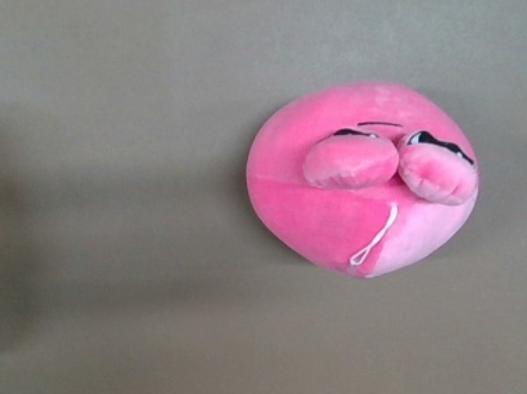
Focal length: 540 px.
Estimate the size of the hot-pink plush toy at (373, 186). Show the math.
Physical span: about 15.6 cm
Endpoints: (290, 104), (435, 248)
Span in pixels = sqrt((435 - 290)^2 + (248 - 104)^2) = 204 px
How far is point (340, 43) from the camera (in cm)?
47.8
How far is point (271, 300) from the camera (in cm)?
54.7
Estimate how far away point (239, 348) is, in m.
0.562
